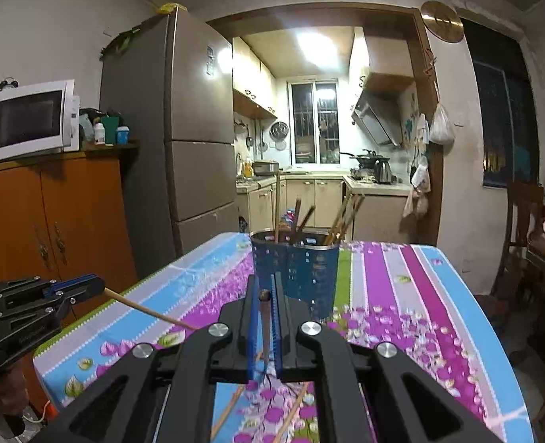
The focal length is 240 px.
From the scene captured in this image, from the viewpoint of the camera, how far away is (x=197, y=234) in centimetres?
112.2

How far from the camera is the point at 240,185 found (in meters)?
2.027

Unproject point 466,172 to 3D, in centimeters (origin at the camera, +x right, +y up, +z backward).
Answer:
(127.0, 32.2, -119.5)

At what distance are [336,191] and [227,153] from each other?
208.1 centimetres

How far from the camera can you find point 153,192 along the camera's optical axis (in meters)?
1.005

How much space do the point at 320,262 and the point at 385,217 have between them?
1525mm

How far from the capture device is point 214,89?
115.5cm

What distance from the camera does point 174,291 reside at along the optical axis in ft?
1.647

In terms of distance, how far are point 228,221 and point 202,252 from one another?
2.192 ft

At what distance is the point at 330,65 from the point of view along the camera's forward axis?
2.805m

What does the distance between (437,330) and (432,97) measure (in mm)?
1475

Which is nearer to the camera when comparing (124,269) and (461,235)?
(124,269)

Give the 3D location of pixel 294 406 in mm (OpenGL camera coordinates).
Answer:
(28, -219, -227)

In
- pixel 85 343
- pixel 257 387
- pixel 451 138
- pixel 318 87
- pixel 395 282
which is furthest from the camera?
pixel 318 87

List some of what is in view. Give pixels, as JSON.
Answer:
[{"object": "chopsticks", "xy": [153, 312]}]

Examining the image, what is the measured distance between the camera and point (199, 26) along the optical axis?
0.916 meters

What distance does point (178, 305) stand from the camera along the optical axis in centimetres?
44.7

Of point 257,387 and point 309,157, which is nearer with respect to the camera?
point 257,387
